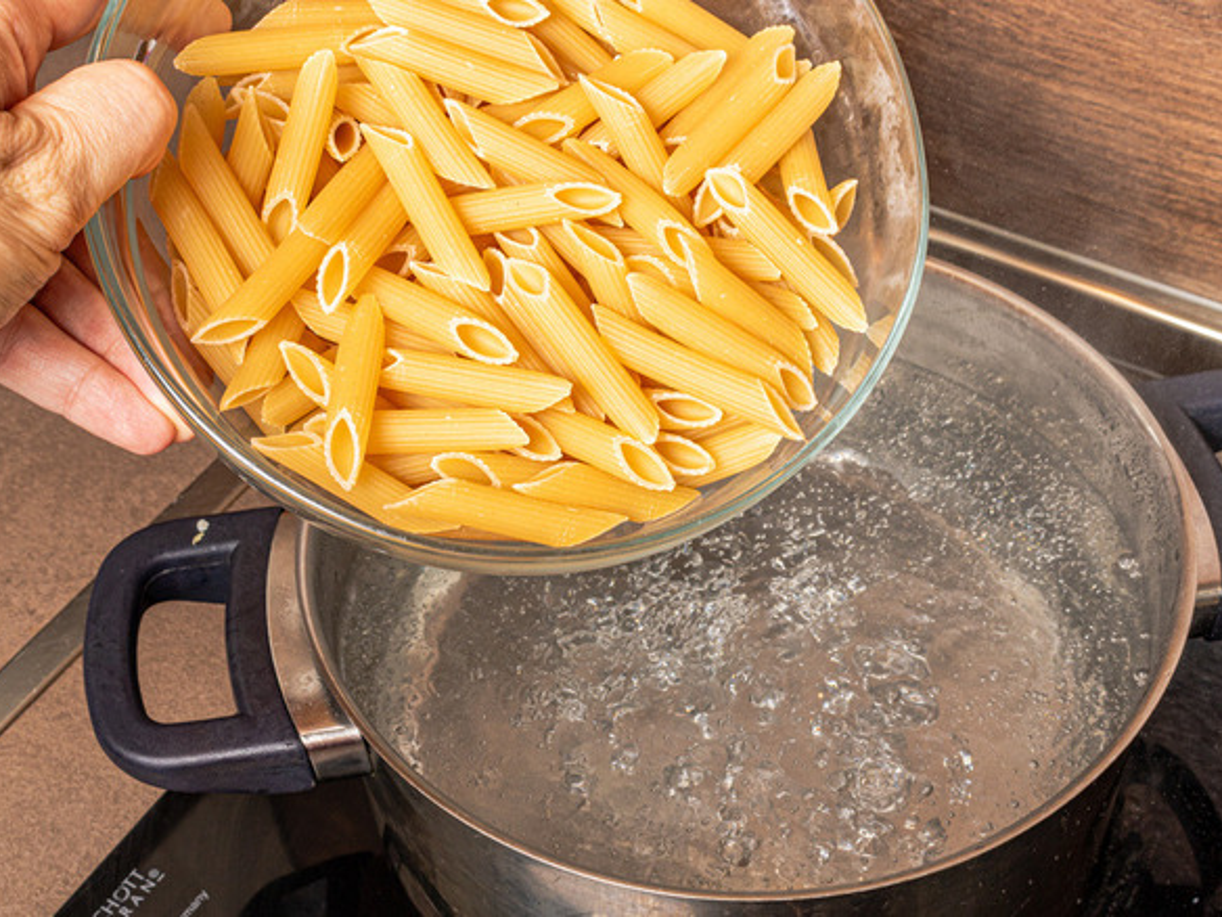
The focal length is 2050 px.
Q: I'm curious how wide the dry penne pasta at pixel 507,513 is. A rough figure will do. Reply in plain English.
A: About 1cm, judging by the image.
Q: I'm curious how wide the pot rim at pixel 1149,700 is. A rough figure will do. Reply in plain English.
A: About 20cm, judging by the image.
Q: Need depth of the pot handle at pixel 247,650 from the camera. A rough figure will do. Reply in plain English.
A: 46cm from the camera.
